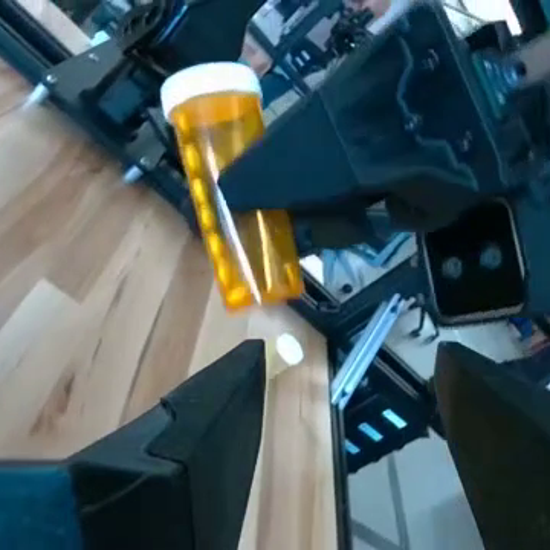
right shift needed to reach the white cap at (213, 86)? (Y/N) N
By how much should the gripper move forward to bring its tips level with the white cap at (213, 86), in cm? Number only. 5.6
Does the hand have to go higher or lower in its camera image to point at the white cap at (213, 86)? up
